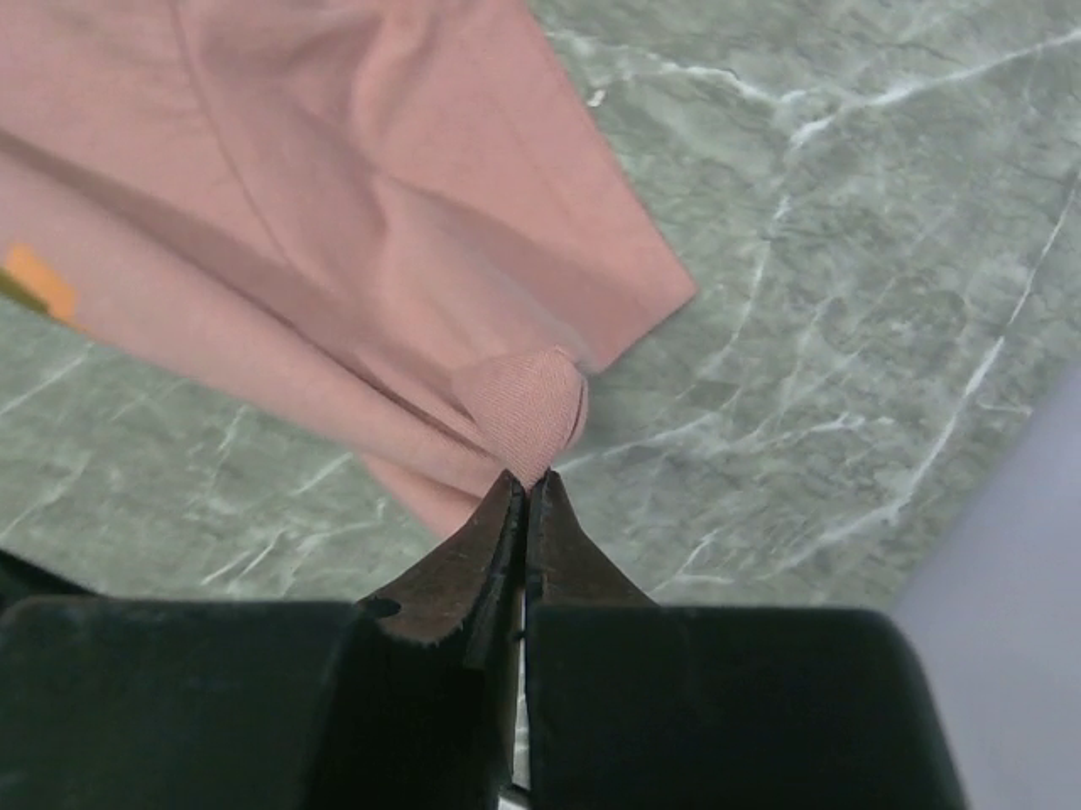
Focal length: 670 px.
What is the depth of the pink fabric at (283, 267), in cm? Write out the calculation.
Actual size ≈ 23.7 cm
Opposite edges: (49, 267), (679, 267)
Size in the image = 679 - 49 = 630 px
Distance from the camera = focal length · actual size / size in the image = 670 · 23.7 / 630 = 25.2 cm
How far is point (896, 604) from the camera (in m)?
0.337
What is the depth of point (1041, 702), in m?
0.283
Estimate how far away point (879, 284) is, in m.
0.296
